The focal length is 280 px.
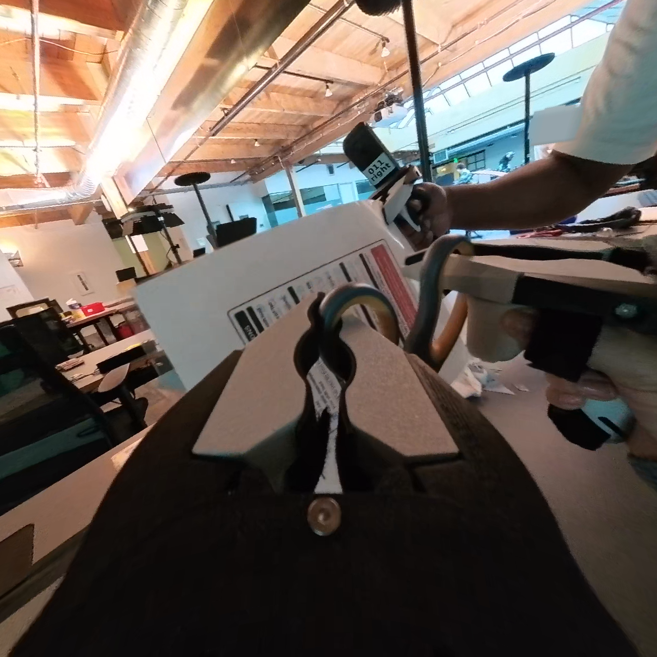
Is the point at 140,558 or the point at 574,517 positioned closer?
the point at 140,558

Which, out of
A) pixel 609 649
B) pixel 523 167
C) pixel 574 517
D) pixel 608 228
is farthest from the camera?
pixel 608 228

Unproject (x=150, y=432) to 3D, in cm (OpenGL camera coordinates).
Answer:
(-4.5, -2.6, -6.9)

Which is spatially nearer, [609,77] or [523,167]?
[609,77]

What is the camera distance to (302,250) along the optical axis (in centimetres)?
24.4

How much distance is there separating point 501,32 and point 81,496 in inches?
267.01

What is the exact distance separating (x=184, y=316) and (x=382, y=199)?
29.1 cm

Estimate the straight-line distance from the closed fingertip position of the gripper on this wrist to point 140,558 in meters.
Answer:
0.123

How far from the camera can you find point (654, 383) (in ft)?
0.372

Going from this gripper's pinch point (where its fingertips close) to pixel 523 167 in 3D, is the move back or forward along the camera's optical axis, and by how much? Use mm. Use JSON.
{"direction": "forward", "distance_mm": 251}

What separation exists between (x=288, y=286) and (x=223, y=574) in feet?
0.668

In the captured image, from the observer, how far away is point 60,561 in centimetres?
27.9

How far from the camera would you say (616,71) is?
1.019 ft

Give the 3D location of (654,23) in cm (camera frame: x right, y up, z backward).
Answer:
(32.4, 30.3, -27.4)

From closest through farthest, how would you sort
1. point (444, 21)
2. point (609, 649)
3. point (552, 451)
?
point (609, 649), point (552, 451), point (444, 21)

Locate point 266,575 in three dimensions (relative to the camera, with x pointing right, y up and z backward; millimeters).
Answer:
(-10, -39, -43)

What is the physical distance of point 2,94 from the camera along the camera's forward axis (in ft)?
9.174

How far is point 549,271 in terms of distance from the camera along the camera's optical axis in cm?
12.3

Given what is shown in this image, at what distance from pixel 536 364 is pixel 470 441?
0.322ft

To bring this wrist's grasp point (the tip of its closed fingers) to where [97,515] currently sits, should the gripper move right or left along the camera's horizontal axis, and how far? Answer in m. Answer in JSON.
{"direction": "left", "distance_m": 0.045}

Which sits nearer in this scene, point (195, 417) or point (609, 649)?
point (609, 649)

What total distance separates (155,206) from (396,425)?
1743mm

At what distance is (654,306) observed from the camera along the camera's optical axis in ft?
0.320

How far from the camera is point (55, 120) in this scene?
391.7cm

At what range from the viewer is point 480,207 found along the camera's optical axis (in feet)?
1.318

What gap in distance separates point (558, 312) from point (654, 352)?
0.116ft

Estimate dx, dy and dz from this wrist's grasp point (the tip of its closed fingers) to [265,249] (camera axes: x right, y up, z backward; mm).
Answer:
(-53, 52, -81)
